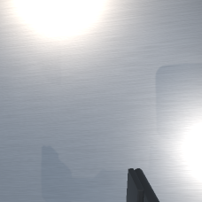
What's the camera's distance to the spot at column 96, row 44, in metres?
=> 0.199
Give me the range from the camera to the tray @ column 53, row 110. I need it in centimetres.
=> 20.9
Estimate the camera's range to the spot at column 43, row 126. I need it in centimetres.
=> 21.2
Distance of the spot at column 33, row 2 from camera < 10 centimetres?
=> No.
